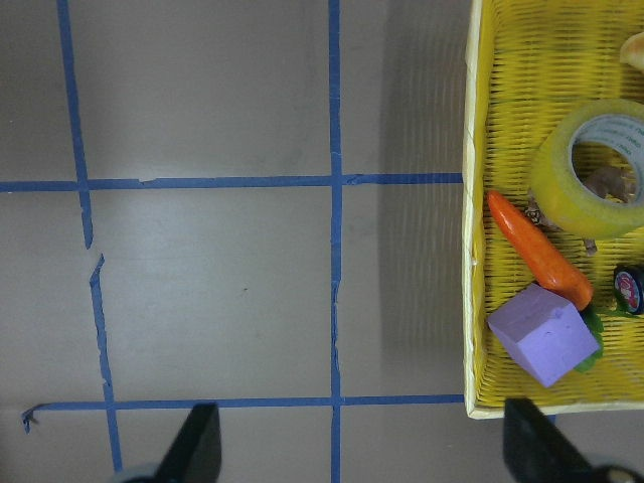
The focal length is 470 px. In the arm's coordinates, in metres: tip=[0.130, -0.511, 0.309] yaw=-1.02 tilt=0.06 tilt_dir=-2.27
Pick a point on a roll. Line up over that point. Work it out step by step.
Roll: pixel (611, 123)
Spot straight below the gripper: (332, 251)
Offset right in the picture ≈ 0.236 m
Offset up in the picture ≈ 0.115 m
Picture right, in the arm's axes = (cos(yaw), sin(yaw)) = (cos(-1.02), sin(-1.02)) = (0.523, -0.852)
Picture up, in the arm's axes = (-sin(yaw), cos(yaw)) = (0.852, 0.523)
Move = offset right * picture right + offset up * picture up = 0.236 * (0.523, -0.852) + 0.115 * (0.852, 0.523) = (0.221, -0.141) m
Target = tip + move = (0.130, -0.511) + (0.221, -0.141) = (0.351, -0.652) m
Distance to move = sqrt(0.221^2 + (-0.141)^2) = 0.262 m
Lined up to begin with (within 0.02 m)? 0.262 >= 0.02, so no
